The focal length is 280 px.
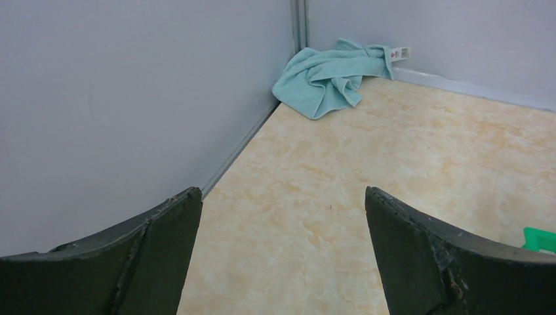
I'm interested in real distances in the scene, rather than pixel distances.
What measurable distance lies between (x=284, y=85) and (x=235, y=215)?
34.0 cm

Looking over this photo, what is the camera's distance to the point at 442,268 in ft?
0.252

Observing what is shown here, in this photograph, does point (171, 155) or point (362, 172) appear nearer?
point (171, 155)

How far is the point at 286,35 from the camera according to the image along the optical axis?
68.6cm

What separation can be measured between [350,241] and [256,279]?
15.1 centimetres

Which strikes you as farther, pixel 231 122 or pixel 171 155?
pixel 231 122

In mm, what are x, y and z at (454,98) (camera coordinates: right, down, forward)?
(371, -127, 607)

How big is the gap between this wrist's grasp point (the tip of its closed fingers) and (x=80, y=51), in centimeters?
29.7

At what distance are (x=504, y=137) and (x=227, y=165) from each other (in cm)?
53.2

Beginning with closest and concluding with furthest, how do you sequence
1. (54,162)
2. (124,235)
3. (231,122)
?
1. (124,235)
2. (54,162)
3. (231,122)

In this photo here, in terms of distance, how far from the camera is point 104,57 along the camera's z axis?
0.325 meters

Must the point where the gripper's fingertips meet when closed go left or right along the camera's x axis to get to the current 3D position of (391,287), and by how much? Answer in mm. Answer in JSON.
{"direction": "right", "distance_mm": 44}

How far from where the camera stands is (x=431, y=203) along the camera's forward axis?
456 mm

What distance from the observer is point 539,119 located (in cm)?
54.5

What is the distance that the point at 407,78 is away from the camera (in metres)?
0.665

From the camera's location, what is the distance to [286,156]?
0.552 m

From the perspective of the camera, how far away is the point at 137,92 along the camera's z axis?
377mm

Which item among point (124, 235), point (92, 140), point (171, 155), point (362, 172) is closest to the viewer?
point (124, 235)

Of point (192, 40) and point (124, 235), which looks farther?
point (192, 40)

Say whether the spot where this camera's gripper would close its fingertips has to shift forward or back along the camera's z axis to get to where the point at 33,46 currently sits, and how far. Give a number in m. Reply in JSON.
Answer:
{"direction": "forward", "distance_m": 0.116}

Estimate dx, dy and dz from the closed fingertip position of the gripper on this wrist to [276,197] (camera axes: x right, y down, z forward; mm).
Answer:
(-11, 51, 345)

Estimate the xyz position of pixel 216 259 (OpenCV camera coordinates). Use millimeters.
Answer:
(-101, 156, 434)

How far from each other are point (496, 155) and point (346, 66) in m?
0.345

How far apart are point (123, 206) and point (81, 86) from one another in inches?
7.09

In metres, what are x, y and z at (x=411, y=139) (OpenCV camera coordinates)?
(0.249, -0.035, 0.546)

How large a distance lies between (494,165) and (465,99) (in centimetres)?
17.9

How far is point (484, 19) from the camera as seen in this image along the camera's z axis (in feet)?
1.749
